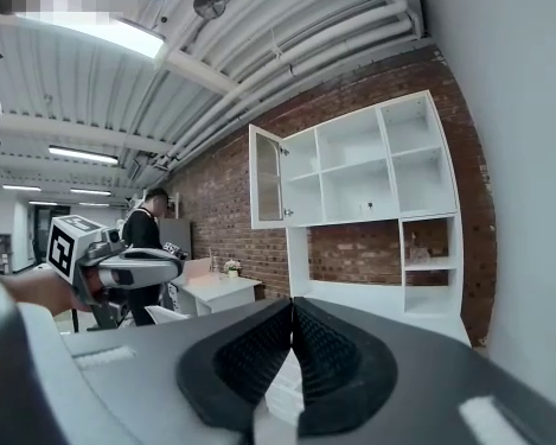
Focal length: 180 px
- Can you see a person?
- yep
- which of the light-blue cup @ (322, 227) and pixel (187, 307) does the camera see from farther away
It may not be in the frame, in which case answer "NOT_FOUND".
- NOT_FOUND
